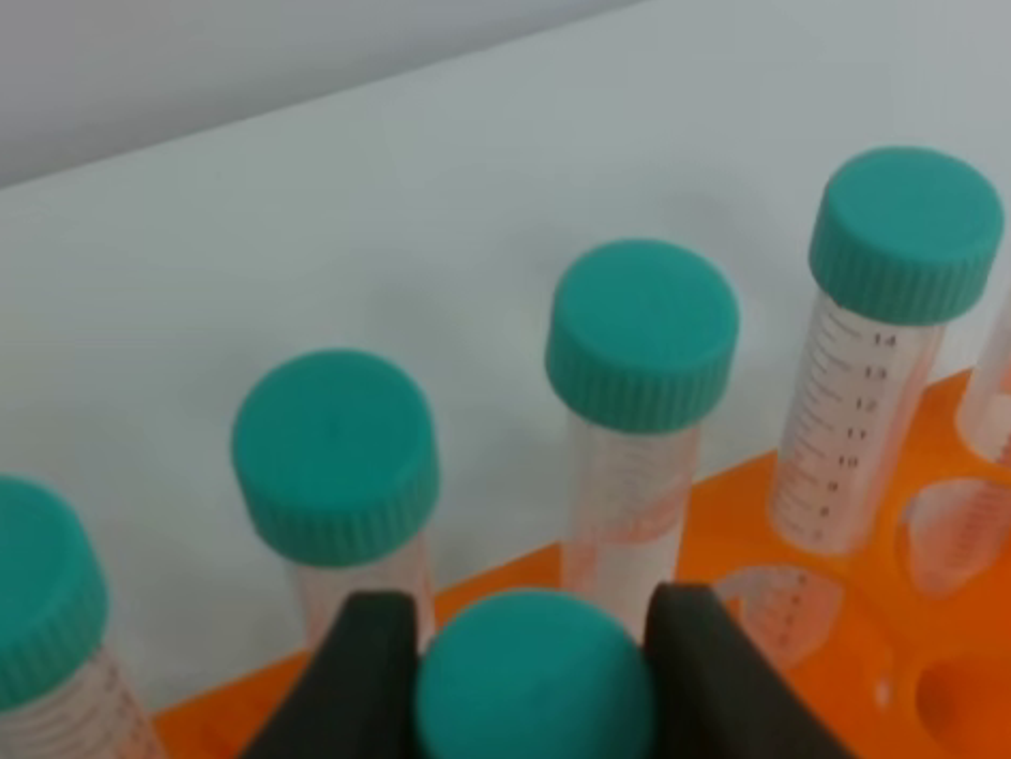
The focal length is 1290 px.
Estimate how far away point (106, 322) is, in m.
0.346
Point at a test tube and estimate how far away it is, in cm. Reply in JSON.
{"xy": [530, 719], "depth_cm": 10.5}
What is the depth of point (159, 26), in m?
0.372
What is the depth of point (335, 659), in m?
0.105
